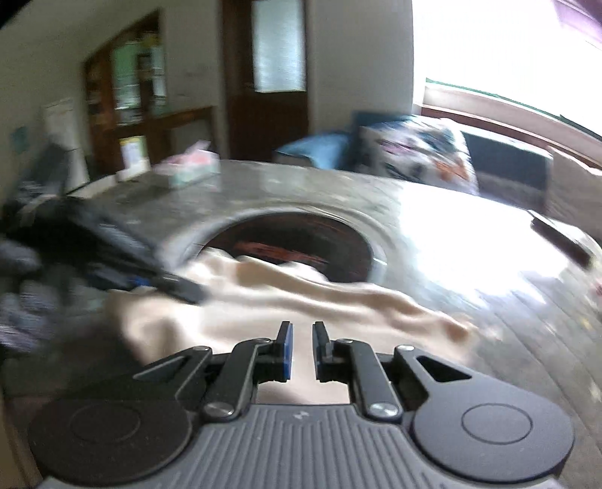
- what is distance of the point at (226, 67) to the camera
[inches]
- In this image, the depth of the point at (226, 67) is roughly 79.3 in.
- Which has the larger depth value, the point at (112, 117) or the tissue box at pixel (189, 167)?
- Comparing the tissue box at pixel (189, 167) and the point at (112, 117), the more distant object is the point at (112, 117).
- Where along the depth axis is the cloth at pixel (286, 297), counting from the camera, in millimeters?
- In camera coordinates, the cloth at pixel (286, 297) has a depth of 242 mm.
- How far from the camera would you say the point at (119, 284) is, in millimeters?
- The camera sees the point at (119, 284) at a depth of 202 mm.
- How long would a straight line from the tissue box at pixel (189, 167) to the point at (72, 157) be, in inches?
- The estimated distance from the point at (72, 157) to the tissue box at pixel (189, 167) is 160.9 in.
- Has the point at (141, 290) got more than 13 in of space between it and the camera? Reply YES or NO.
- NO
